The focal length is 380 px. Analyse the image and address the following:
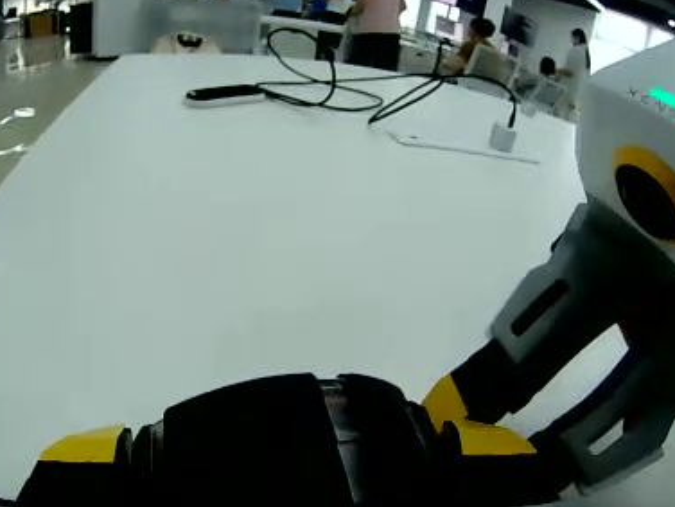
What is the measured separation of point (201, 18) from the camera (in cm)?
149.1

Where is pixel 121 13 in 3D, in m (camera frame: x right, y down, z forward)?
(-2.583, -2.958, 3.394)

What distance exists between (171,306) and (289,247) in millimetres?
92

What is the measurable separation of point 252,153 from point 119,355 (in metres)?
0.25

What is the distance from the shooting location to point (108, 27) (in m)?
3.40

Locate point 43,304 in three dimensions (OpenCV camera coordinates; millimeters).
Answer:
(-164, 31, 165)

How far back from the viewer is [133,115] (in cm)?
39.6

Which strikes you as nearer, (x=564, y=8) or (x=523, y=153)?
(x=523, y=153)

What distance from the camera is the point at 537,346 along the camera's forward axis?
5.14 inches

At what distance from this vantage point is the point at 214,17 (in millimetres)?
1500

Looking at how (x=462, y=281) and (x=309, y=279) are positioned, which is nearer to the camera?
(x=309, y=279)

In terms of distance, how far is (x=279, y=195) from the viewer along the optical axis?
30.6 centimetres

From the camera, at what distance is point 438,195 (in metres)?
0.37

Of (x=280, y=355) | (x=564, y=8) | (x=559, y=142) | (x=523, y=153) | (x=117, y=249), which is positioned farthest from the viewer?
(x=564, y=8)

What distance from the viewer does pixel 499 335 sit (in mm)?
150

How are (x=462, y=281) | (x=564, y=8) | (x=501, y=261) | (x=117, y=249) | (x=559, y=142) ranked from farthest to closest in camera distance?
1. (x=564, y=8)
2. (x=559, y=142)
3. (x=501, y=261)
4. (x=462, y=281)
5. (x=117, y=249)

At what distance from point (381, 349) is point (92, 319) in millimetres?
158

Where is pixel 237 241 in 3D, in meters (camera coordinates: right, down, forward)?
(-0.067, -0.008, 0.248)

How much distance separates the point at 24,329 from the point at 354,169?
317mm

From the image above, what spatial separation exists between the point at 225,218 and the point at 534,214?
1.095 ft

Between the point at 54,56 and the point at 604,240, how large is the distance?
535.7 centimetres

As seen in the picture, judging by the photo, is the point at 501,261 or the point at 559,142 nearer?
the point at 501,261

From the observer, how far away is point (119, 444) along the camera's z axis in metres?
0.08
